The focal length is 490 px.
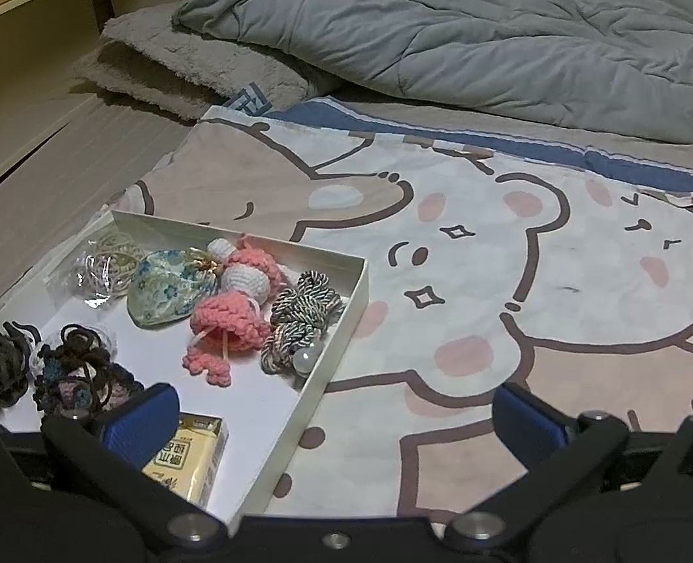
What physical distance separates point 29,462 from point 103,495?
0.028 m

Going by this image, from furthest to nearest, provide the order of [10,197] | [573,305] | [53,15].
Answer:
[53,15], [10,197], [573,305]

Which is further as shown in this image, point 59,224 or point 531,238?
point 59,224

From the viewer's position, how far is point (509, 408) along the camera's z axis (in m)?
0.118

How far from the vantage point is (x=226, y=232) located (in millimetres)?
457

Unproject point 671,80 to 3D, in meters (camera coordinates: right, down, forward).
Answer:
(0.523, -0.317, 0.604)

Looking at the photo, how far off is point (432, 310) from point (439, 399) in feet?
0.304

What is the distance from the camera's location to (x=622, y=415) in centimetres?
32.1

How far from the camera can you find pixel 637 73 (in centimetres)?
62.3

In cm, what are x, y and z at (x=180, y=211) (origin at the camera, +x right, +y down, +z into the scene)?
(-20.2, -8.4, 56.4)

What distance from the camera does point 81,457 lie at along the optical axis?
6.8 centimetres

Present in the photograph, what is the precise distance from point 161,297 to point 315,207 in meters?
0.212

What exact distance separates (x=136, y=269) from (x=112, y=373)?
0.497 feet

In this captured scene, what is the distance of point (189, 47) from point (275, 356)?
0.607 m

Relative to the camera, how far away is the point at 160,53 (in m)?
0.723

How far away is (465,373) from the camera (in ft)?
1.207

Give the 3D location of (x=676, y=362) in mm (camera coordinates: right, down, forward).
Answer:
(286, 72, 347)

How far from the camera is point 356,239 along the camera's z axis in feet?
1.654

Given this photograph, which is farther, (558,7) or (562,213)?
(558,7)

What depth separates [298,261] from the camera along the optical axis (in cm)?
44.5

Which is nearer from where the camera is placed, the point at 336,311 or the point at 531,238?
the point at 336,311

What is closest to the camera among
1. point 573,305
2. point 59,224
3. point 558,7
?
point 573,305

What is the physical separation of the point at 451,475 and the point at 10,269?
567 mm
